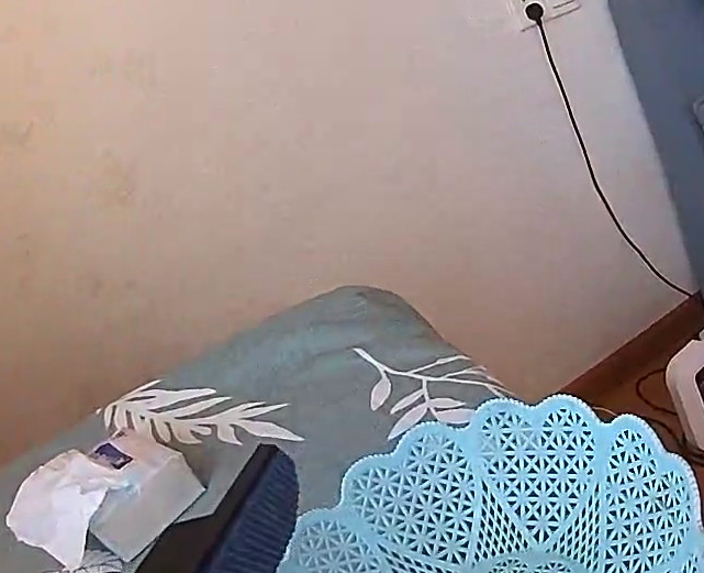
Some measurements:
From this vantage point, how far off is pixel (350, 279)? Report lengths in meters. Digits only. 1.340
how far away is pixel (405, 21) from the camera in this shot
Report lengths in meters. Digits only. 1.268
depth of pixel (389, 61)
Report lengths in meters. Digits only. 1.278
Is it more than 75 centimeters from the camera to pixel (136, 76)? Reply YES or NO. YES.
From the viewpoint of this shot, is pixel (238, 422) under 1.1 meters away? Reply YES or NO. YES.
